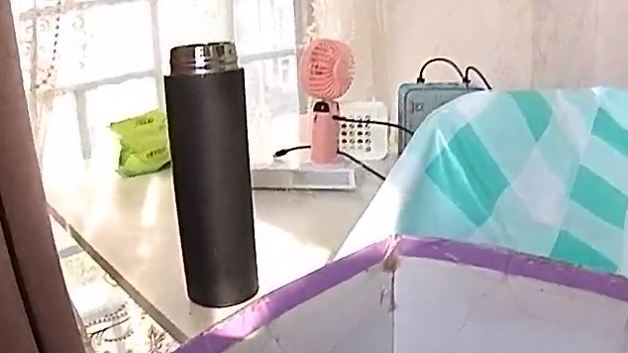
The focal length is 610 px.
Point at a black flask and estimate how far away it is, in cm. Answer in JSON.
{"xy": [204, 84], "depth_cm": 44.6}
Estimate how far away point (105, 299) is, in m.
1.24
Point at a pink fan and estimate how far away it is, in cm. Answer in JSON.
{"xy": [325, 62], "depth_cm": 84.0}
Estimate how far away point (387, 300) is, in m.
0.39
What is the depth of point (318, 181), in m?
0.80
